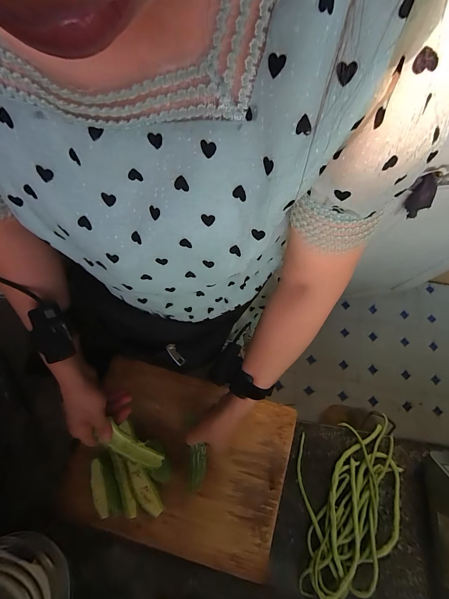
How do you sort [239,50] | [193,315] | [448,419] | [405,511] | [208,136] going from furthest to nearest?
[448,419]
[405,511]
[193,315]
[208,136]
[239,50]

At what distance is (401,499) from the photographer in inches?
19.93

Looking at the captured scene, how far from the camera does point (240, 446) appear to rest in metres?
0.518

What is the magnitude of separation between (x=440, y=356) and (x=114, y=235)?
1.624 m

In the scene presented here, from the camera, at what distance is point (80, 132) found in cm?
18.5

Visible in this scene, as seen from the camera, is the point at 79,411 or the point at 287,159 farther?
the point at 79,411

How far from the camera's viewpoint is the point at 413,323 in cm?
141.1

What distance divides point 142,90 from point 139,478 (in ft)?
1.774

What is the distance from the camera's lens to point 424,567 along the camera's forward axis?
0.487 metres

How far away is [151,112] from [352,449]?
61.5cm

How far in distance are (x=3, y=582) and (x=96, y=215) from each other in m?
0.498

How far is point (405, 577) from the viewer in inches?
19.26

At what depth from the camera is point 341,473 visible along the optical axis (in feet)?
1.733

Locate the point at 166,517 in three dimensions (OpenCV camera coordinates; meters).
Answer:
(-0.100, 0.372, 0.485)

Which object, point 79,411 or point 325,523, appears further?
point 325,523

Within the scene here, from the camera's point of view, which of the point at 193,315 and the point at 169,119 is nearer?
the point at 169,119

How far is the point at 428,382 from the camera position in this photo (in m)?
1.310

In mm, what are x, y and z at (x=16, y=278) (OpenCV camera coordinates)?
(-251, -25, 342)

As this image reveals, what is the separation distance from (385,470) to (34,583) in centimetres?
58.6

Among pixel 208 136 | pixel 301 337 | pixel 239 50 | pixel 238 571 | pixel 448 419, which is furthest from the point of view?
pixel 448 419

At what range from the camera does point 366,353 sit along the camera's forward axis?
1.334 m

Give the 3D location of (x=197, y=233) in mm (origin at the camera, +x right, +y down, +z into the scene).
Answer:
(-21, -51, 220)
